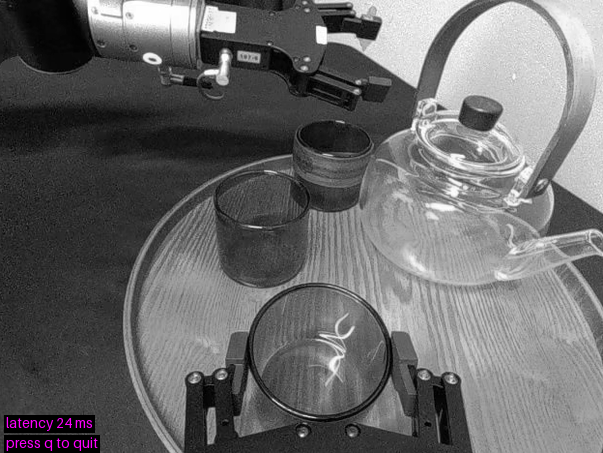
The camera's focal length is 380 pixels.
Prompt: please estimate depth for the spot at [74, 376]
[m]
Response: 0.22

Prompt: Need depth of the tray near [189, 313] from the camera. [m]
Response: 0.26

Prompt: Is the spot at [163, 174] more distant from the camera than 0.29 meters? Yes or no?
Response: Yes.

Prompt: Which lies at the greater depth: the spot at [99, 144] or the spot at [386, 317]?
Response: spot at [99, 144]

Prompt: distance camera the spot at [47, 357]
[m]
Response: 0.23

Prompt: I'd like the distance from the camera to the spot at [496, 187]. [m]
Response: 0.25

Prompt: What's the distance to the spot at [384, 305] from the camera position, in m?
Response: 0.27

